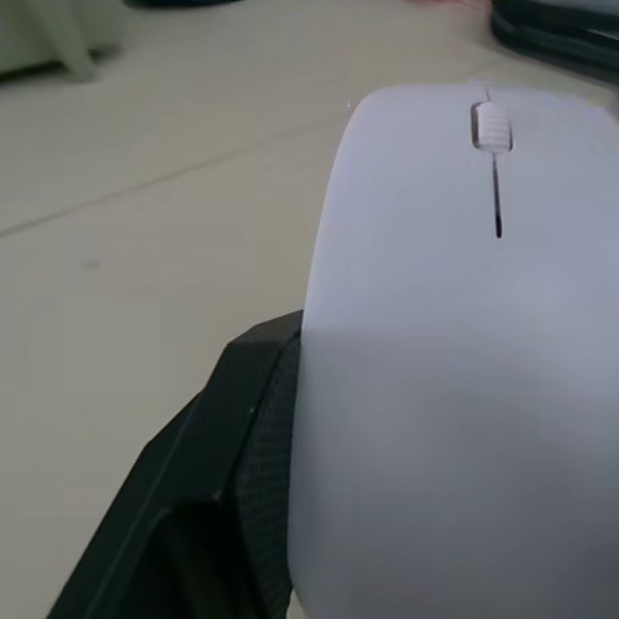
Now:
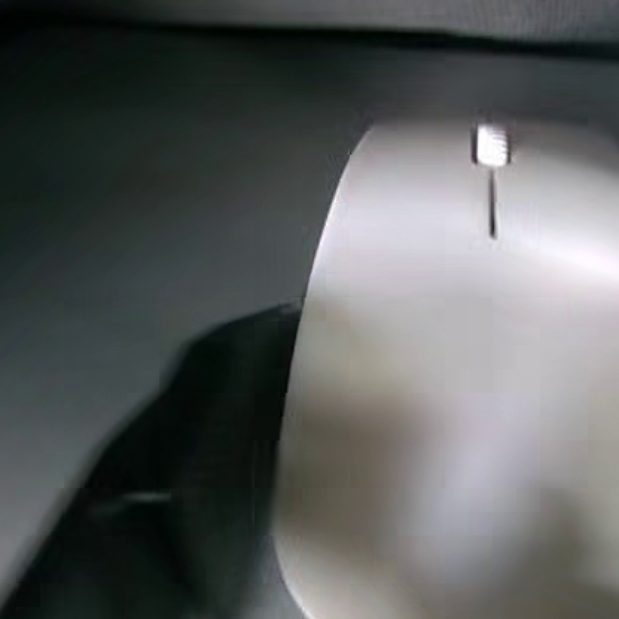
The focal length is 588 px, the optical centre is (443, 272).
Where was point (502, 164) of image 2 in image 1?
moved
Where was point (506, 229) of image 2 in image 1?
moved
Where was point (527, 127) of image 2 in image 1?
on the gripper
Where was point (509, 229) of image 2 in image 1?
moved
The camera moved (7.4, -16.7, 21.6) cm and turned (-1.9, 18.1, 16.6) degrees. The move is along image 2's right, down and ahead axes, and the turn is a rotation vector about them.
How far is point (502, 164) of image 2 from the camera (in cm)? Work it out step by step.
In image 1: it moved, so can't triangulate
Estimated depth ≈ 9.3 cm
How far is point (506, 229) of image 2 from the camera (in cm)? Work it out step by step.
In image 1: it moved, so can't triangulate
Estimated depth ≈ 8.4 cm
